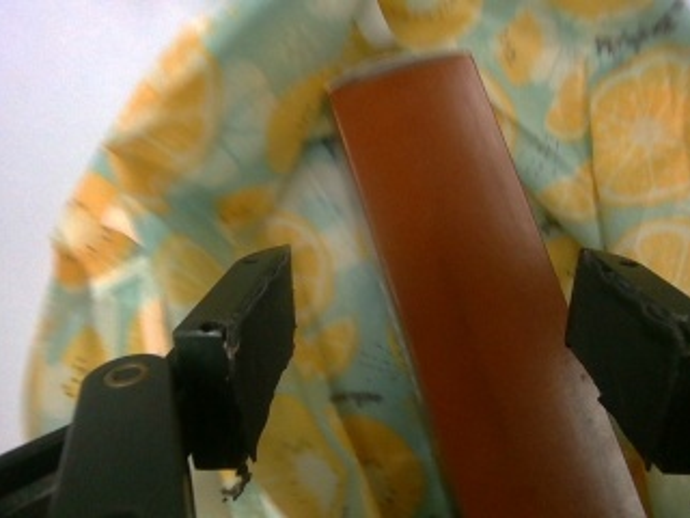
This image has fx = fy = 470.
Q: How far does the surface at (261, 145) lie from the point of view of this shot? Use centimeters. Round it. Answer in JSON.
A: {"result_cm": 15}
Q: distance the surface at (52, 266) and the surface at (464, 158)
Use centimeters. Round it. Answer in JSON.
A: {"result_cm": 15}
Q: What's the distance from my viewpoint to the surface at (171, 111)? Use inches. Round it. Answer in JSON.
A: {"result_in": 5}
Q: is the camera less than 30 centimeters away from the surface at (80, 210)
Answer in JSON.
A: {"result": true}
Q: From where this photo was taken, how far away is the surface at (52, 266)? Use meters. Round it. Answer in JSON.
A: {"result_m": 0.18}
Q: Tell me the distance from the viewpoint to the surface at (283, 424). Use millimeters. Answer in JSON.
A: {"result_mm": 149}
